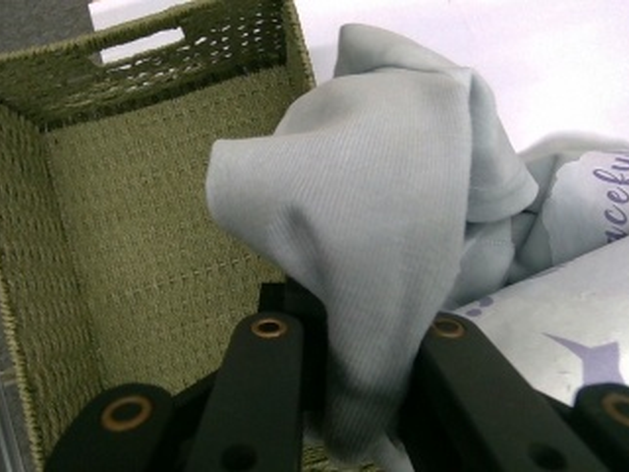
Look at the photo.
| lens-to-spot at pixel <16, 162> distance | 343 millimetres. |
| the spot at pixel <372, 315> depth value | 75 millimetres. |
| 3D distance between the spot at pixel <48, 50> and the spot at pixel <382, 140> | 336 millimetres. |
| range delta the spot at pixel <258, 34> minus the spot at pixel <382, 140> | 291 millimetres. |
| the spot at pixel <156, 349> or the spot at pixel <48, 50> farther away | The spot at pixel <156, 349>. |
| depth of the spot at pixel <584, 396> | 63 millimetres. |
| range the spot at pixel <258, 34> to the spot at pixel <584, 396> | 373 millimetres. |
